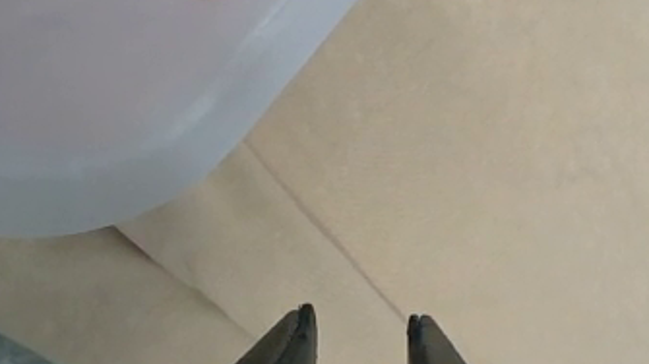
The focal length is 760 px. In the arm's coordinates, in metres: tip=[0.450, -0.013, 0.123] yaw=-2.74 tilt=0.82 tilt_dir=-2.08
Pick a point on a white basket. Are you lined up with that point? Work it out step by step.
White basket: at (33, 60)
Where the gripper would land, going straight down: (139, 182)
Gap right in the picture ≈ -0.045 m
Gap up in the picture ≈ 0.054 m
Picture right, in the arm's axes = (cos(yaw), sin(yaw)) = (cos(-2.74), sin(-2.74)) = (-0.920, -0.391)
Picture up, in the arm's axes = (-sin(yaw), cos(yaw)) = (0.391, -0.920)
Move = gap right × picture right + gap up × picture up = -0.045 × (-0.920, -0.391) + 0.054 × (0.391, -0.920) = (0.063, -0.032) m
New position = tip + move = (0.450, -0.013) + (0.063, -0.032) = (0.513, -0.045) m
Distance to move = √(0.063² + (-0.032)²) = 0.071 m
Lined up (within 0.02 m)? 0.071 ≥ 0.02, so no
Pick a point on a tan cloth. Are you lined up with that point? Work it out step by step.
Tan cloth: at (524, 148)
Where the gripper would land, going straight down: (139, 182)
Gap right in the picture ≈ 0.167 m
Gap up in the picture ≈ -0.020 m, ignoring height (the point only appears above the landing spot because of the viewpoint)
Picture right, in the arm's axes = (cos(yaw), sin(yaw)) = (cos(-2.74), sin(-2.74)) = (-0.920, -0.391)
Picture up, in the arm's axes = (-sin(yaw), cos(yaw)) = (0.391, -0.920)
Move = gap right × picture right + gap up × picture up = 0.167 × (-0.920, -0.391) + (-0.020) × (0.391, -0.920) = (-0.161, -0.047) m
New position = tip + move = (0.450, -0.013) + (-0.161, -0.047) = (0.289, -0.060) m
Distance to move = √((-0.161)² + (-0.047)²) = 0.168 m
Lined up (within 0.02 m)? 0.168 ≥ 0.02, so no
